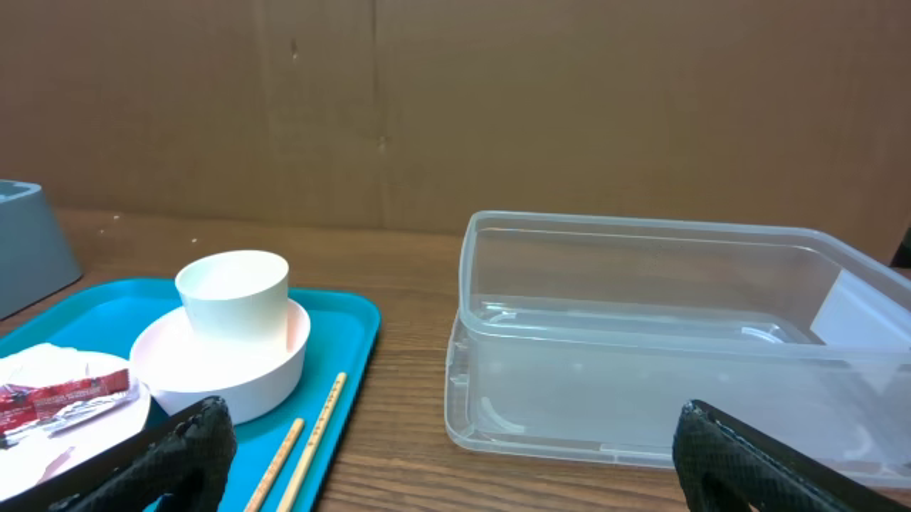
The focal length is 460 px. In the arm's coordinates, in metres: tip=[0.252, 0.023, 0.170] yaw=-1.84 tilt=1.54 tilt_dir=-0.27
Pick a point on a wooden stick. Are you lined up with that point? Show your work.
Wooden stick: at (302, 468)
Where the gripper would land if lowered straight down: below the image
Error right in the image ≈ -0.089 m
Error up in the image ≈ 0.127 m
Image right, in the arm's axes = (cos(yaw), sin(yaw)) = (cos(-1.84), sin(-1.84)) = (-0.266, -0.964)
Image up, in the arm's axes = (-sin(yaw), cos(yaw)) = (0.964, -0.266)
Move = error right × image right + error up × image up = -0.089 × (-0.266, -0.964) + 0.127 × (0.964, -0.266) = (0.146, 0.052) m
Target = tip + move = (0.252, 0.023) + (0.146, 0.052) = (0.398, 0.075) m
Distance to move = √(0.146² + 0.052²) = 0.155 m
Lined up (within 0.02 m)? 0.155 ≥ 0.02, so no
